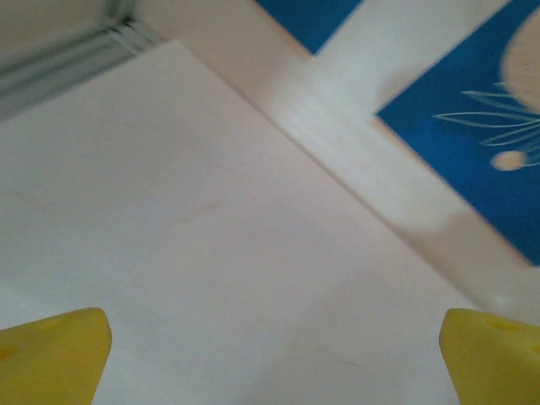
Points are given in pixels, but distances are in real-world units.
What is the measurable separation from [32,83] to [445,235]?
0.660 meters

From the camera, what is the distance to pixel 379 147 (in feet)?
1.754

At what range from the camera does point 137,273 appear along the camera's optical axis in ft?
1.023

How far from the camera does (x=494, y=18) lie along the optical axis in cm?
38.9

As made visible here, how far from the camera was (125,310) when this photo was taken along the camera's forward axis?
0.291 m

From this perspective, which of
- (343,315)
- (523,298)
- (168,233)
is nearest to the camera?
(168,233)

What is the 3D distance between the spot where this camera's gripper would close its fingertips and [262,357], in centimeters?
28.0

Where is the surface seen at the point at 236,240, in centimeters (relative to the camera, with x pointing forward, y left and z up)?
(39.9, 4.0, -4.7)

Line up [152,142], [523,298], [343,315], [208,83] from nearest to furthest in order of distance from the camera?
[152,142] → [343,315] → [208,83] → [523,298]

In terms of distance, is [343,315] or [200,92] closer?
[343,315]

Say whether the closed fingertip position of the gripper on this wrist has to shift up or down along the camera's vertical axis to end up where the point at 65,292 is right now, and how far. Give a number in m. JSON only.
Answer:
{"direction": "down", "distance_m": 0.040}

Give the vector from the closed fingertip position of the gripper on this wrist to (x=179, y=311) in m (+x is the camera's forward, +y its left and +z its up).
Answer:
(0.223, 0.089, -0.070)

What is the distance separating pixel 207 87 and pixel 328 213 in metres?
0.273

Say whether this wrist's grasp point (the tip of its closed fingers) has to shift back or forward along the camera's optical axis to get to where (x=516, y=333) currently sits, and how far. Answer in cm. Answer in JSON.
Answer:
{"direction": "back", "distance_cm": 2.0}

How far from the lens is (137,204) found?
0.347 meters

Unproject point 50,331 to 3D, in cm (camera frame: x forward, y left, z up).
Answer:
(7.6, 5.1, -3.0)

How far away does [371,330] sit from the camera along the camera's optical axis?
45.6cm

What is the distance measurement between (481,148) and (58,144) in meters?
0.549

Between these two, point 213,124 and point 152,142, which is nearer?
point 152,142

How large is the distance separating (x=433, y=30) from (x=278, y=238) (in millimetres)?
329

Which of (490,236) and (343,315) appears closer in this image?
(343,315)

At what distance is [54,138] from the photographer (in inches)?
12.98

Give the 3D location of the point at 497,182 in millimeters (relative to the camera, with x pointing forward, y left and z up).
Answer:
(511, -353, 30)

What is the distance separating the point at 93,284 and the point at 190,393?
0.417ft

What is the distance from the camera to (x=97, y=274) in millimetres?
291

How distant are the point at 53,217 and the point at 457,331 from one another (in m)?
0.320

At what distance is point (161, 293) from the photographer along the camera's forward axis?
0.316m
